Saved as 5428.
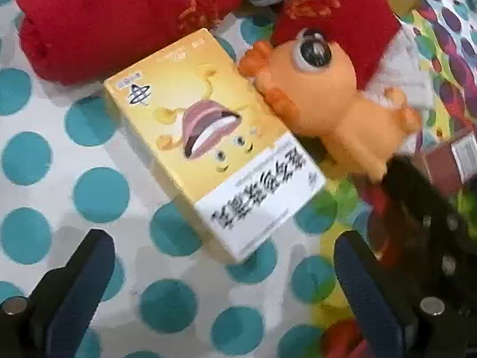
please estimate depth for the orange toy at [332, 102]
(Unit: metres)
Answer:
around 0.137 m
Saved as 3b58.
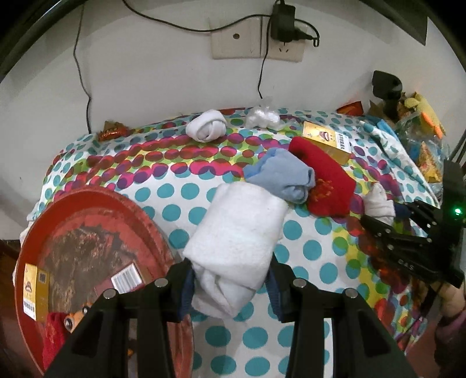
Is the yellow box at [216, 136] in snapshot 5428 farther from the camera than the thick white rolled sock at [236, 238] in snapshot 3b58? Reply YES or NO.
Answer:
YES
